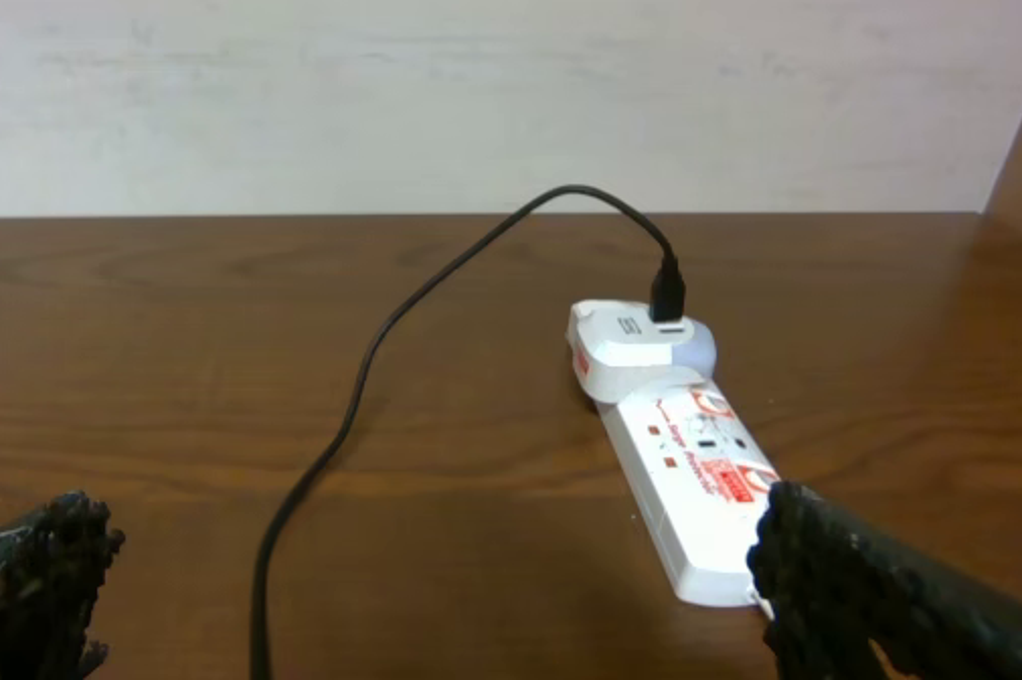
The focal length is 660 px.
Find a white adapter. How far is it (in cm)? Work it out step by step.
Pixel: (699, 470)
Opposite edges: (620, 301), (752, 591)
Apparent span = sqrt((752 - 620)^2 + (591 - 301)^2) = 319 px
Real span ≈ 15.9 cm
Depth = focal length * real span / apparent span = 660 * 15.9 / 319 = 32.9 cm
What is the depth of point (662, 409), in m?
0.335
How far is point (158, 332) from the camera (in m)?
0.445
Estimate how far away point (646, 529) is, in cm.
29.9
